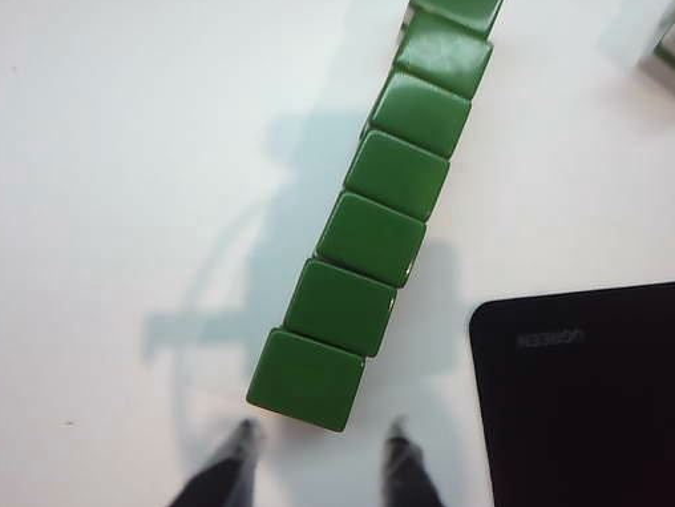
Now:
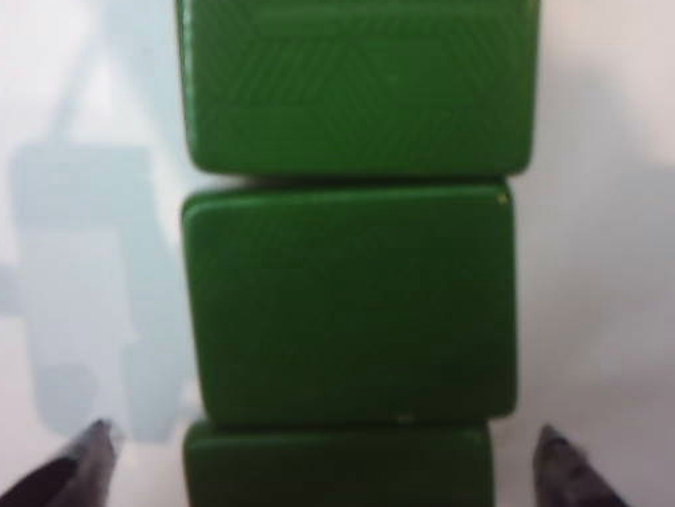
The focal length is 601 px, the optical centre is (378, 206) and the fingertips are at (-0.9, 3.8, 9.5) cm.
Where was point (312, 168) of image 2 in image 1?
[349, 261]
